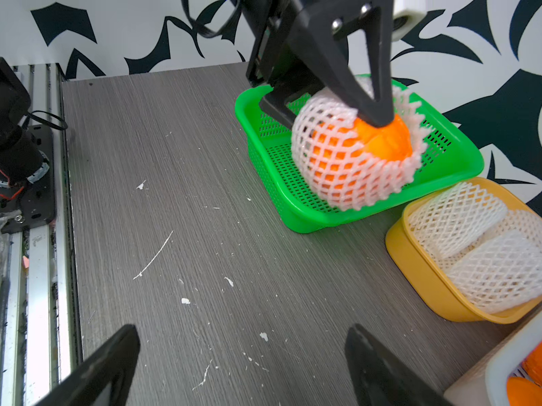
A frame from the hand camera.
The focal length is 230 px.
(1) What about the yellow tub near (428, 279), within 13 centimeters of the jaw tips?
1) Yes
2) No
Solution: 2)
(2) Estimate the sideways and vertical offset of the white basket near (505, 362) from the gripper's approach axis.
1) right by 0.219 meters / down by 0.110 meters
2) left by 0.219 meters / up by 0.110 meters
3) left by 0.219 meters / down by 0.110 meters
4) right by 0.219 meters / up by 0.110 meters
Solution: 1)
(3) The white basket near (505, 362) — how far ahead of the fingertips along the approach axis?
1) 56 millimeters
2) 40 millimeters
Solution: 1)
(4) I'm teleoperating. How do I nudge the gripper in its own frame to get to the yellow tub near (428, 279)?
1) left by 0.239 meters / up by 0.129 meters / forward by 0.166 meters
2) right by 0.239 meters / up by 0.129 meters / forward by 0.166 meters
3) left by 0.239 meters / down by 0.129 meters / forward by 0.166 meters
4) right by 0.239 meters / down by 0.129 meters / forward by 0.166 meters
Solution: 4)
